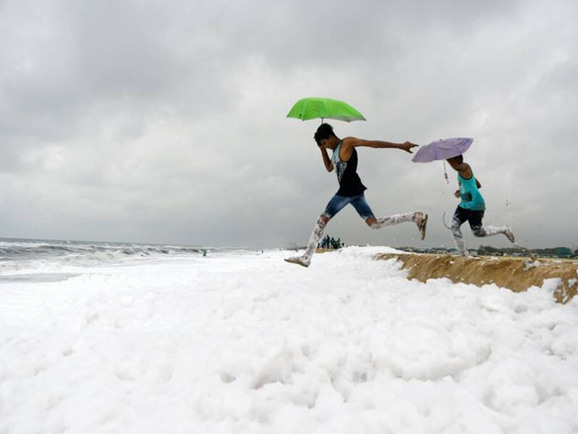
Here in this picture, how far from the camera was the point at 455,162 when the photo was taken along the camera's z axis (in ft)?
19.6

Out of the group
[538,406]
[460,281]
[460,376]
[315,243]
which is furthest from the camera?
[315,243]

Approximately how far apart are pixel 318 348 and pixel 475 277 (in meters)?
2.16

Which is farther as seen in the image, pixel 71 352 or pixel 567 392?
pixel 71 352

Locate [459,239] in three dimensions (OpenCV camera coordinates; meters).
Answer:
(3.11, 0.41, 6.34)

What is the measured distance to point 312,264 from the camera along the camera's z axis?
9319 millimetres

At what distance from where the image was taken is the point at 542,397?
5.49 ft

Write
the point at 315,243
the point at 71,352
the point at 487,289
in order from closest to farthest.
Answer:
the point at 71,352 < the point at 487,289 < the point at 315,243

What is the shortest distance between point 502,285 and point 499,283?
5 centimetres

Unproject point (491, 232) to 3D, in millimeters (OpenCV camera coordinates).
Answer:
(3508, 272, 6041)

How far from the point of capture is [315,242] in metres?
5.46

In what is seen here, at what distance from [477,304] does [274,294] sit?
191 centimetres

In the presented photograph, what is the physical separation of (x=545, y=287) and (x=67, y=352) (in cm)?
364

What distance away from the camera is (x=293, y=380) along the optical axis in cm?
190

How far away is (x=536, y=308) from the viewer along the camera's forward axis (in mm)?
2574

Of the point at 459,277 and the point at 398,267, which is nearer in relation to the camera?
the point at 459,277

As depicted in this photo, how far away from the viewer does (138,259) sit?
24962mm

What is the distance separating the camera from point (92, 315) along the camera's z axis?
3114 mm

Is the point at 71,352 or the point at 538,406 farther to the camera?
the point at 71,352

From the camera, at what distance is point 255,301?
3.51 metres

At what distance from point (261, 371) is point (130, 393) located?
70 centimetres

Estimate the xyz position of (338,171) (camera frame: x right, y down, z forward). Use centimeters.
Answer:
(72, -66, 506)

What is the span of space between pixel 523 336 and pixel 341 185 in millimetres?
3166
